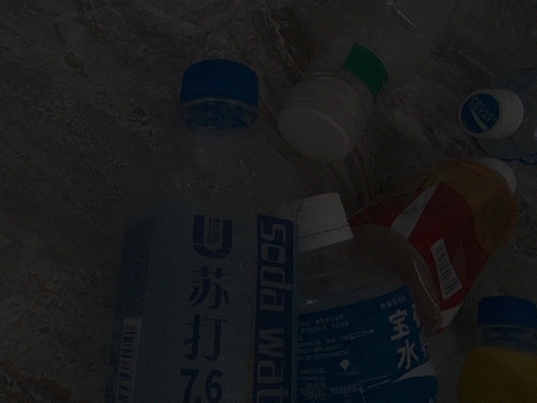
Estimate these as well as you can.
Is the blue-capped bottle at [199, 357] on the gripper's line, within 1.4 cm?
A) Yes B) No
B
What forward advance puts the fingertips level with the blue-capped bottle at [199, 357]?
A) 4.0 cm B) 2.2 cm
A
